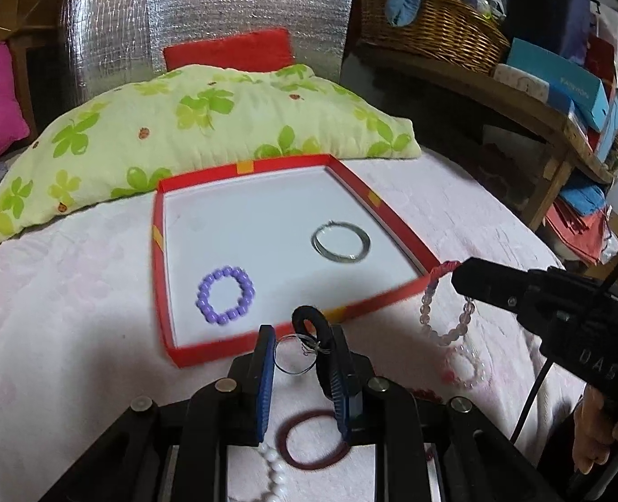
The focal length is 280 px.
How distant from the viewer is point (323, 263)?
11.15 inches

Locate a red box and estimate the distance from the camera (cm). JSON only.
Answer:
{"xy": [401, 233], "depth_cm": 31.5}

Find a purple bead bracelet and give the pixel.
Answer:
(226,295)

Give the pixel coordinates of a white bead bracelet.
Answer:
[264, 480]

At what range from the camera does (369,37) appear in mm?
643

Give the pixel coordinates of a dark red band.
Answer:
(311, 444)

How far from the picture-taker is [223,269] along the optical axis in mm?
255

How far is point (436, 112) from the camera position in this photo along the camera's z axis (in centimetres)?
93.3

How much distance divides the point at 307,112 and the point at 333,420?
436mm

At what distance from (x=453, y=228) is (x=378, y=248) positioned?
161 mm

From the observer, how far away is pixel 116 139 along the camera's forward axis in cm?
31.4

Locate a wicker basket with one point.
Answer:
(428, 21)

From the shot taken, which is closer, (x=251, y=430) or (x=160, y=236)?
(x=251, y=430)

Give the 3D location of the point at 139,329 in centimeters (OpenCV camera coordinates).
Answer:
(-15.1, 6.9, 20.5)

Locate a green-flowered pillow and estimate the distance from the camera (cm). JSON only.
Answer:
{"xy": [208, 120], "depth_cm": 37.2}

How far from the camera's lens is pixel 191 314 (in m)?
0.220

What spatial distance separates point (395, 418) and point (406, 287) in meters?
0.194

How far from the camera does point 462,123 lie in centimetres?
82.4

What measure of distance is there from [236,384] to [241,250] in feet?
0.708

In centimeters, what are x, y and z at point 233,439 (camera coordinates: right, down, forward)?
(-2.2, 5.6, 6.5)

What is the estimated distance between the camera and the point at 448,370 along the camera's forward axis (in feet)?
0.684
